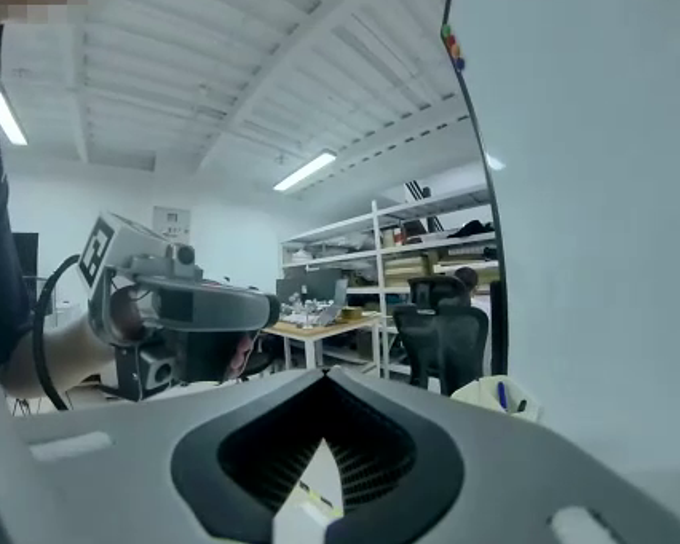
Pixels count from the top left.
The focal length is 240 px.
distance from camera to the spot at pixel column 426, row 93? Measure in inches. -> 76.3 inches
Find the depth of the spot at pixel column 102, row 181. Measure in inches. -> 81.6 inches
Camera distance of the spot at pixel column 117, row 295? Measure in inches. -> 5.4 inches
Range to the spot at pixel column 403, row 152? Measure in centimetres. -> 289.4 centimetres
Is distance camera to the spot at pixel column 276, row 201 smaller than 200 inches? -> yes
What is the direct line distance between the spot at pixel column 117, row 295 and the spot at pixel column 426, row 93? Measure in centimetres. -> 269.8 centimetres
